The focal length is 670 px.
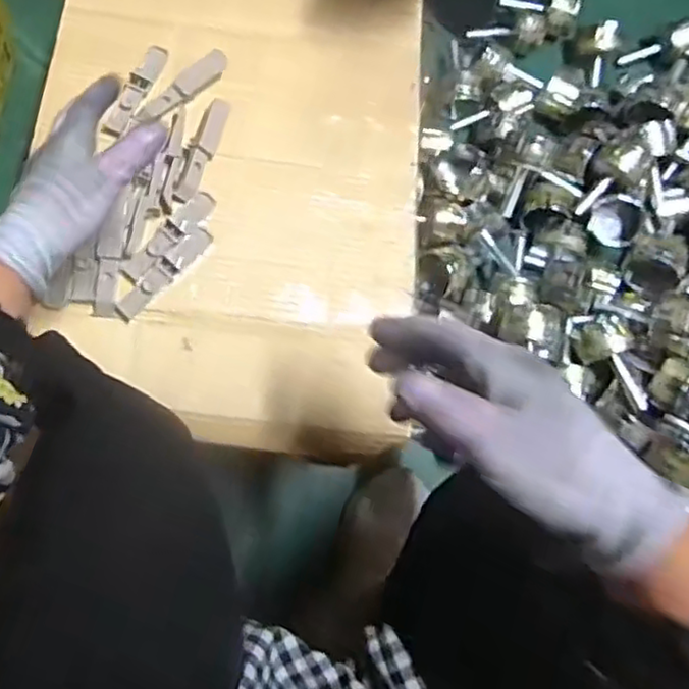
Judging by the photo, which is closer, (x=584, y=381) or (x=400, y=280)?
(x=400, y=280)

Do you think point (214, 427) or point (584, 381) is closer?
point (214, 427)

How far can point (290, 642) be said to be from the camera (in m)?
0.53

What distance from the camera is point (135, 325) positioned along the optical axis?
0.53 metres

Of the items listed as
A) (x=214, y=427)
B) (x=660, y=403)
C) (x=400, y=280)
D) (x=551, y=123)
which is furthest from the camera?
(x=551, y=123)

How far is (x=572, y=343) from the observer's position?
34.50 inches

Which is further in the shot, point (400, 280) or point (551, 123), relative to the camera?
point (551, 123)

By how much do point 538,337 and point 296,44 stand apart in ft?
1.37

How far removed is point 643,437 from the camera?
82.0cm

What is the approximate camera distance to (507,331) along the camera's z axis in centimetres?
81.2

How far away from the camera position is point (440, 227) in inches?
34.08

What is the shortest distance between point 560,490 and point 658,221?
684mm

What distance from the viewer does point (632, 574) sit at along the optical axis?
33.6 centimetres

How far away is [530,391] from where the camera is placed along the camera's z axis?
0.35 meters

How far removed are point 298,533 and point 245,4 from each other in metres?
0.56

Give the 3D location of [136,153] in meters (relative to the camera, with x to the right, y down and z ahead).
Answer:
(-0.129, -0.119, 0.389)

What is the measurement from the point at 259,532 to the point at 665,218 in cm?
63.0

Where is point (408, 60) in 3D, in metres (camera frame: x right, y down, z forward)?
(0.059, -0.268, 0.617)

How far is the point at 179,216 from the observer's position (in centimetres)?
54.8

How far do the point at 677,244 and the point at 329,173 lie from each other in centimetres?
47.4

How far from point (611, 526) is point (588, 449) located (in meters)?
0.03

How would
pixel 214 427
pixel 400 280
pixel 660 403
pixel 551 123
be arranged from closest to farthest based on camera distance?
pixel 214 427, pixel 400 280, pixel 660 403, pixel 551 123

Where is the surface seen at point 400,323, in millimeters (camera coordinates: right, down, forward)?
(28, -14, 383)
